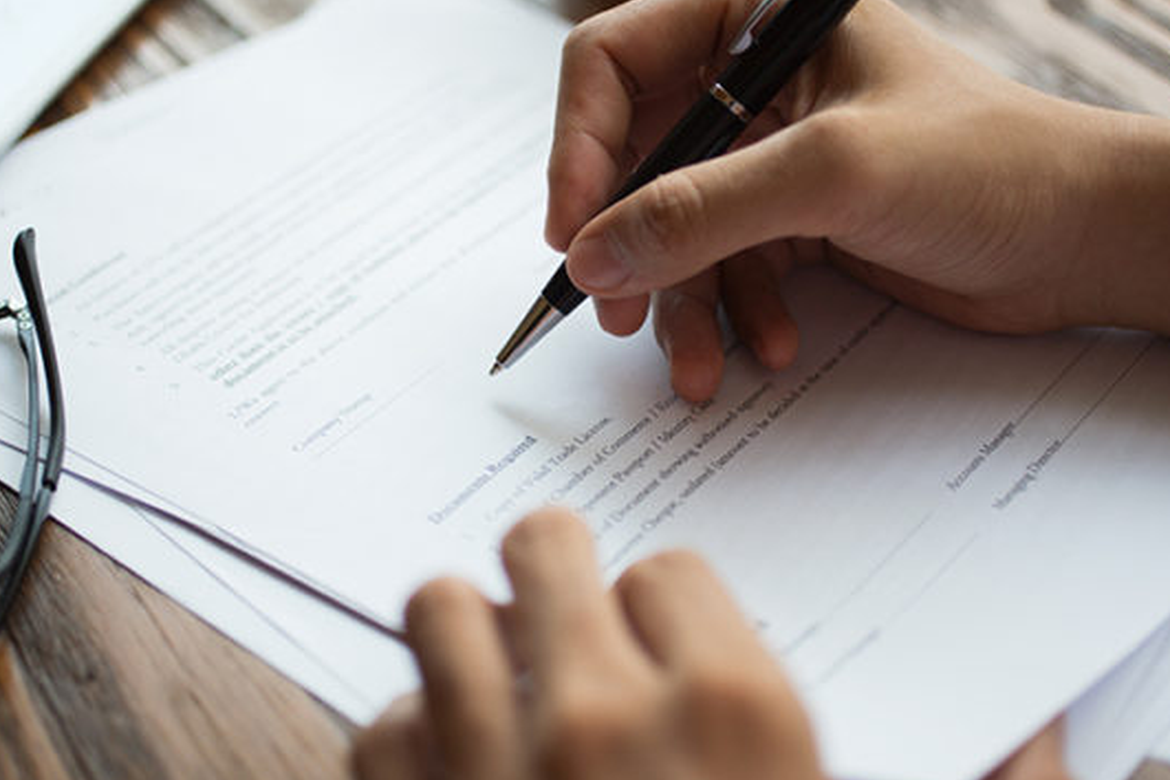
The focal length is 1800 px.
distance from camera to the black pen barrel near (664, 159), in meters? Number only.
0.377
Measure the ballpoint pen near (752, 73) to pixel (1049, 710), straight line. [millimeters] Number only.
141
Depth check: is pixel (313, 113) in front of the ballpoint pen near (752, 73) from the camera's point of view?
No.
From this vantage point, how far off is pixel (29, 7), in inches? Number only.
18.9
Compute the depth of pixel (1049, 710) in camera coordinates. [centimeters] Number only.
31.6
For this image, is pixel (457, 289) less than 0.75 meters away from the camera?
Yes.
